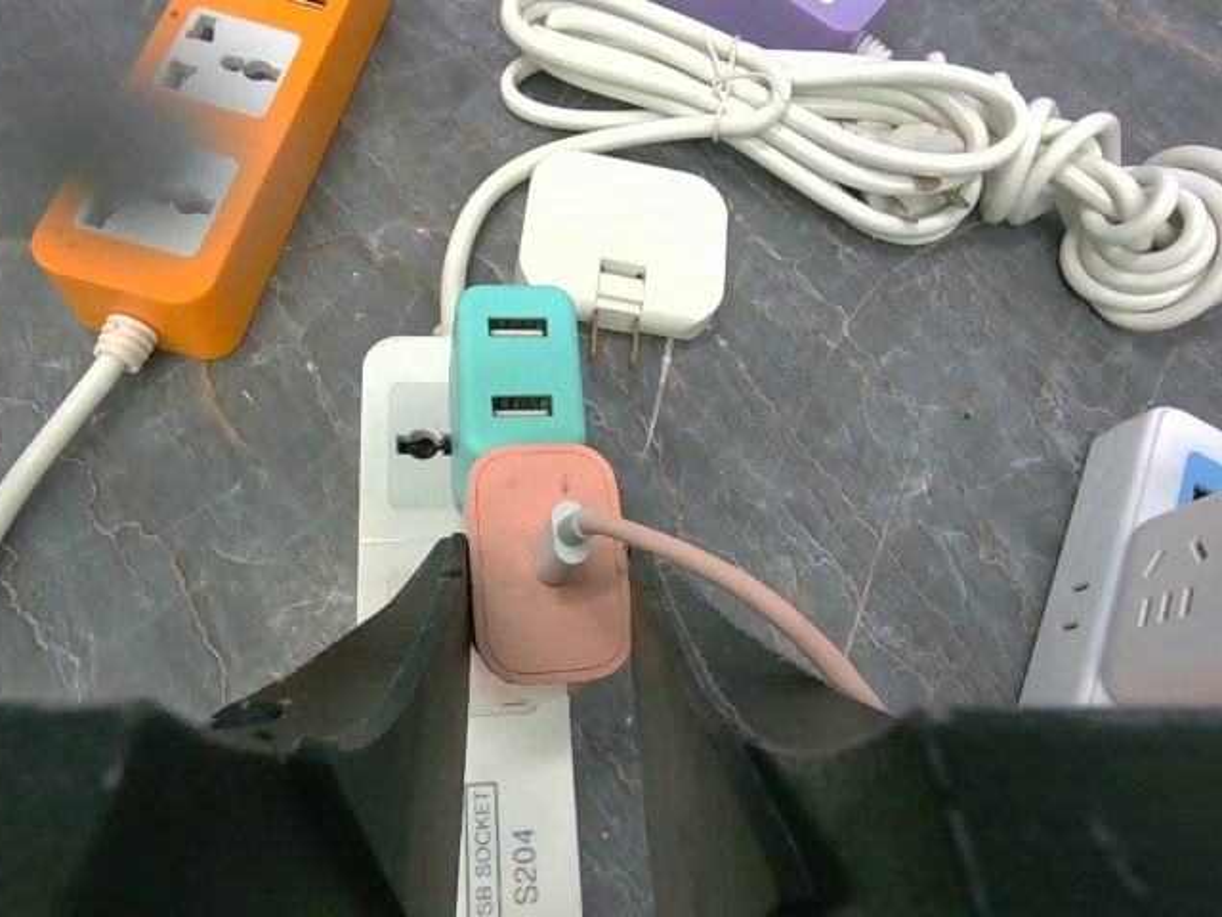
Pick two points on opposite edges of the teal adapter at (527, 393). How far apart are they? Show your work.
Physical span ≈ 2.6 cm
Endpoints: (451, 396), (581, 391)
Span in the image = √((581 - 451)² + (396 - 391)²) = 130 px
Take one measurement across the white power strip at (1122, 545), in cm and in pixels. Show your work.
Physical span ≈ 9.7 cm
Endpoints: (1023, 685), (1208, 425)
Span in the image = √((1208 - 1023)² + (685 - 425)²) = 319 px
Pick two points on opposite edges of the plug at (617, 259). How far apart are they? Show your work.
Physical span ≈ 6.5 cm
Endpoints: (519, 245), (725, 276)
Span in the image = √((725 - 519)² + (276 - 245)²) = 208 px
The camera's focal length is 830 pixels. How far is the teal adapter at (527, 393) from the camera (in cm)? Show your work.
Distance from the camera = focal length · physical span / span in the image = 830 · 2.6 / 130 = 16.6 cm
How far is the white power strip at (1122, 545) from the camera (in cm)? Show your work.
Distance from the camera = focal length · physical span / span in the image = 830 · 9.7 / 319 = 25.2 cm
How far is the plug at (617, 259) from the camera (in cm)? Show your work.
Distance from the camera = focal length · physical span / span in the image = 830 · 6.5 / 208 = 25.9 cm
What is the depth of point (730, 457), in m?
0.25
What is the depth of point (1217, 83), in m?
0.35
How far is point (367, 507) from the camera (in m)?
0.20
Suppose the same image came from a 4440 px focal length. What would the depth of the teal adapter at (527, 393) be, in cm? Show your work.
Distance from the camera = focal length · physical span / span in the image = 4440 · 2.6 / 130 = 88.8 cm
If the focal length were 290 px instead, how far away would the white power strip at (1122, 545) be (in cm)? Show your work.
Distance from the camera = focal length · physical span / span in the image = 290 · 9.7 / 319 = 8.8 cm
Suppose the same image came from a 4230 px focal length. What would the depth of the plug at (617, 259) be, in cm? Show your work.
Distance from the camera = focal length · physical span / span in the image = 4230 · 6.5 / 208 = 132.2 cm
